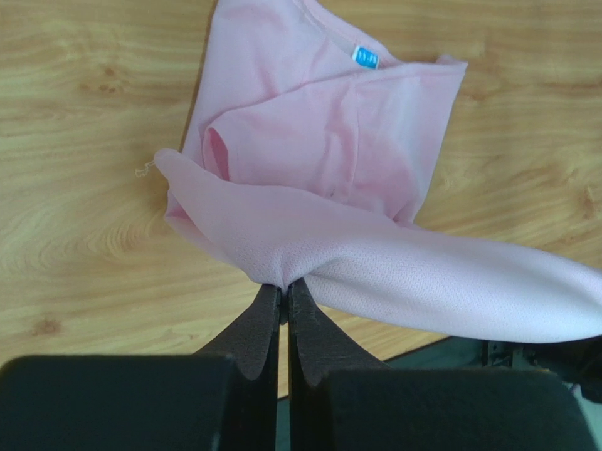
Is it the point at (187, 29) or the point at (371, 84) that's farther from the camera? Tell me briefly.
The point at (371, 84) is deeper.
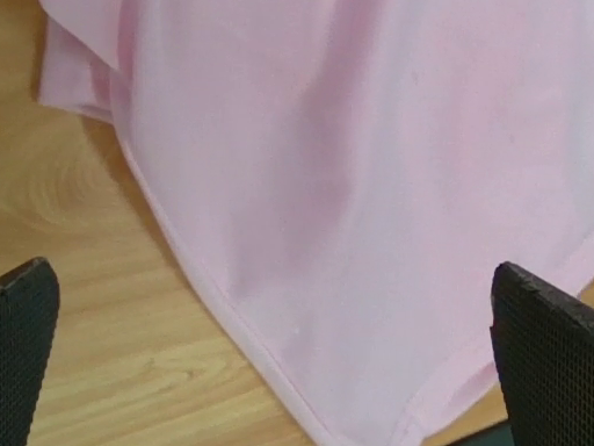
Is it the point at (317, 117) or the point at (9, 213) that's farther from the camera? Tell me briefly.
The point at (317, 117) is deeper.
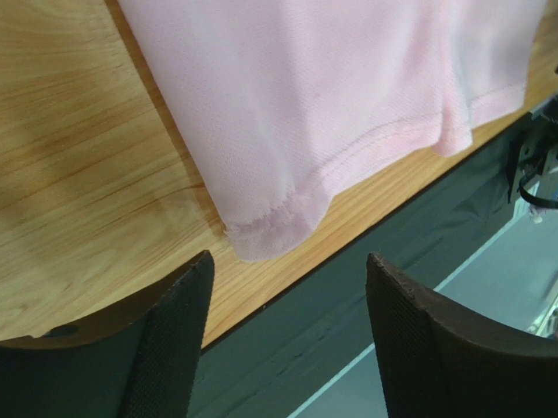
Is it the point at (40, 320) or the point at (532, 327) that's farther from the camera? Tell me briefly.
The point at (532, 327) is deeper.
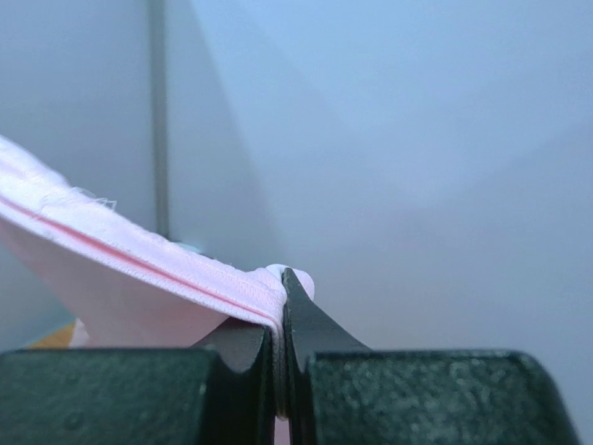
Is it the point at (412, 23) or the point at (327, 113) that's farther from the camera? Tell me briefly.
The point at (327, 113) is deeper.
